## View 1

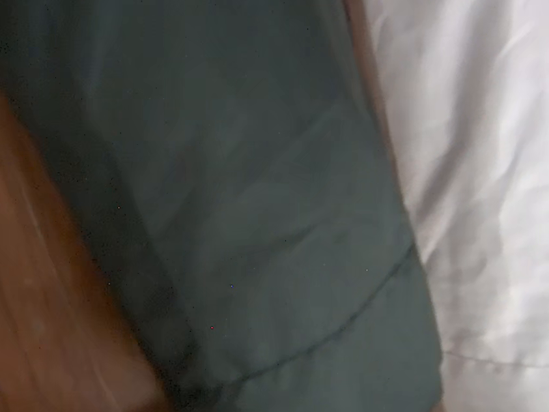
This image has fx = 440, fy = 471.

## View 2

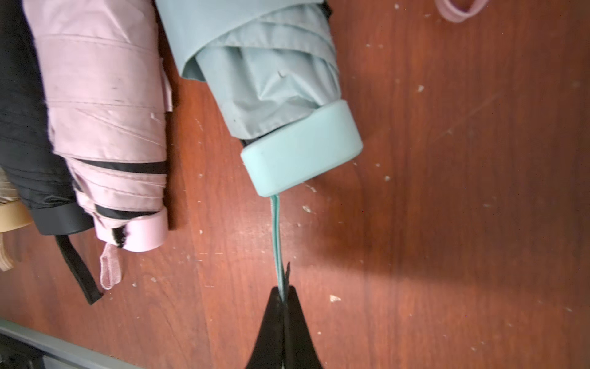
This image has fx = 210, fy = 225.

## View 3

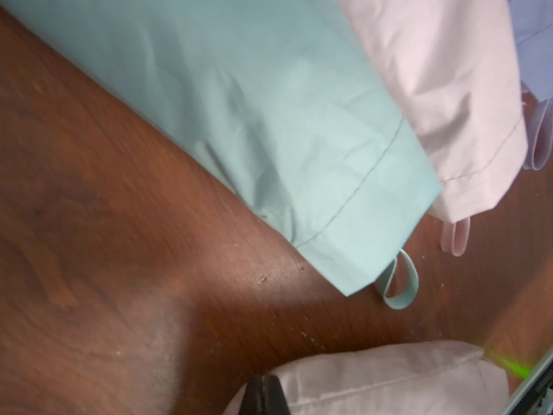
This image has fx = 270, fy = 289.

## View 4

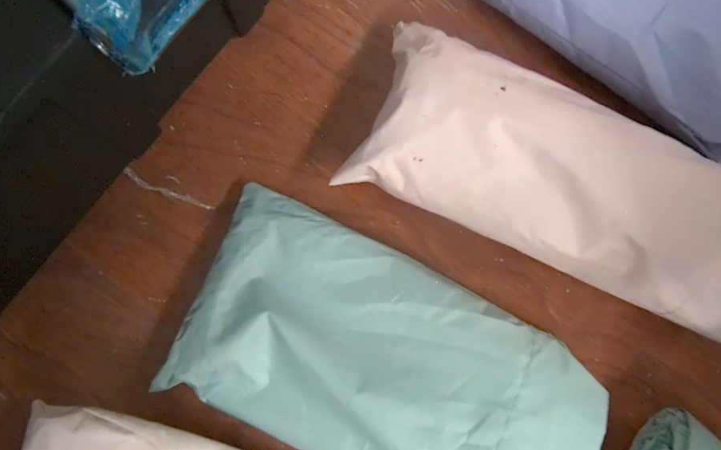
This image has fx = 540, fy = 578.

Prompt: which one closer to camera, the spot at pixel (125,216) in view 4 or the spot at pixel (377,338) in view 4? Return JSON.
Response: {"estimate": "spot at pixel (377,338) in view 4"}

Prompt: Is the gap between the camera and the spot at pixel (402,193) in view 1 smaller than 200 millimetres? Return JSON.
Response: {"estimate": true}

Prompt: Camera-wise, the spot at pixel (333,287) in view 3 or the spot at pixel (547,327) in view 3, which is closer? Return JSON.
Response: {"estimate": "spot at pixel (333,287) in view 3"}

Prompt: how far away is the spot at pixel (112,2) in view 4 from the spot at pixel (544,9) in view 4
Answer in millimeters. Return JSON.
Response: {"estimate_mm": 176}

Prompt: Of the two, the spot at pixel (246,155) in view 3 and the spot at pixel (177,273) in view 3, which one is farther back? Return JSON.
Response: {"estimate": "spot at pixel (177,273) in view 3"}

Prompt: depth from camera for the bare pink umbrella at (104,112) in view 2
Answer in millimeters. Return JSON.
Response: {"estimate_mm": 105}

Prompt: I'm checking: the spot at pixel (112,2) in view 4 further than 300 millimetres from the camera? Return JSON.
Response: {"estimate": false}

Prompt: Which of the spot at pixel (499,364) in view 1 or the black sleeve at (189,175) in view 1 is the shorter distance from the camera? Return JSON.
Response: {"estimate": "black sleeve at (189,175) in view 1"}

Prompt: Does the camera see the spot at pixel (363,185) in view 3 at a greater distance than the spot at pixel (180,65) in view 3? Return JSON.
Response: {"estimate": true}

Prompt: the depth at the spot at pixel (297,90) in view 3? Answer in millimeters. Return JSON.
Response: {"estimate_mm": 91}

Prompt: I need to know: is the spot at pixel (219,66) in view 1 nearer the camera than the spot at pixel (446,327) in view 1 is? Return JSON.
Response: {"estimate": true}

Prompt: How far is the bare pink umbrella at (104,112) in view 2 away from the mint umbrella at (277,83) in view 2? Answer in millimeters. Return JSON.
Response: {"estimate_mm": 93}

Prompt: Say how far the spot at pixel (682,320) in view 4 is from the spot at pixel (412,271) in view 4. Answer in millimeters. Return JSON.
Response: {"estimate_mm": 115}

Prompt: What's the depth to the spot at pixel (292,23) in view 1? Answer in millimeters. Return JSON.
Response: {"estimate_mm": 80}

